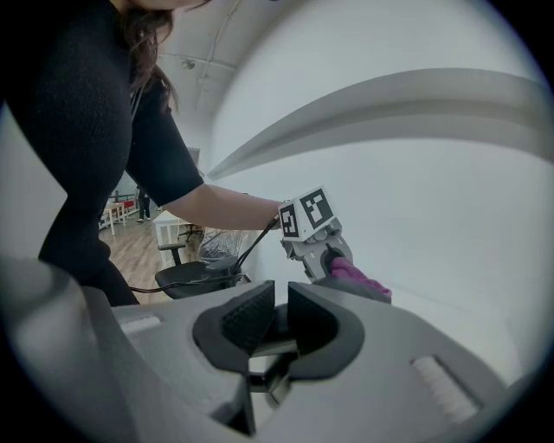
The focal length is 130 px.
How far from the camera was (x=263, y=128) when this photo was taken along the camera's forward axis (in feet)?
2.19

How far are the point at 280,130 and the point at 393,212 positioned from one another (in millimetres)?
679

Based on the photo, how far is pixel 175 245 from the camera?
2.791 feet

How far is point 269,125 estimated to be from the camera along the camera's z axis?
61.7 cm

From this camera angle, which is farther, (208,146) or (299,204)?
(208,146)

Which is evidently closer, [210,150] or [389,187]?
[389,187]

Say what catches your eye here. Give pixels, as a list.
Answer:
- cloth [357,278]

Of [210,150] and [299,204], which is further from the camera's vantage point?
[210,150]

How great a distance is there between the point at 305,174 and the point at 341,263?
1.852 ft

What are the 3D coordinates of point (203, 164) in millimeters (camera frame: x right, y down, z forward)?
(-1755, -1242, 2624)

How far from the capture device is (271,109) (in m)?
0.60

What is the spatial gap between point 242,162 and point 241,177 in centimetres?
16.7

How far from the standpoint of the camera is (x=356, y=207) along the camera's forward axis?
47.2 centimetres

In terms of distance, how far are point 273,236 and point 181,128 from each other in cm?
319.1

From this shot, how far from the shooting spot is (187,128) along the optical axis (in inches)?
85.72

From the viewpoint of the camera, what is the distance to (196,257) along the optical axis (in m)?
1.89

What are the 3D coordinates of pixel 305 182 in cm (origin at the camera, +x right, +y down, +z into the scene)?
(12.9, -19.4, 66.7)

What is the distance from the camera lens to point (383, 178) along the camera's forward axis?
0.38m
